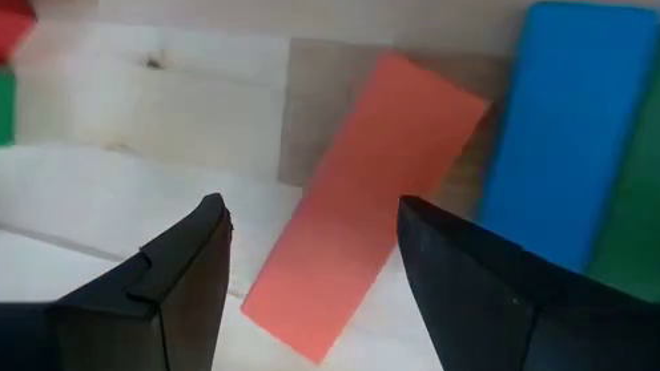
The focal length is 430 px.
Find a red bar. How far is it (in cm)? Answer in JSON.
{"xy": [357, 220], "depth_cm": 12.0}
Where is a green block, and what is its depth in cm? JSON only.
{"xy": [656, 206], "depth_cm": 9.7}
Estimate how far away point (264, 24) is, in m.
0.136
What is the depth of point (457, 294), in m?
0.078
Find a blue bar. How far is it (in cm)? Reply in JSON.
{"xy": [566, 126], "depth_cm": 10.0}
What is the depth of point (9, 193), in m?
0.182
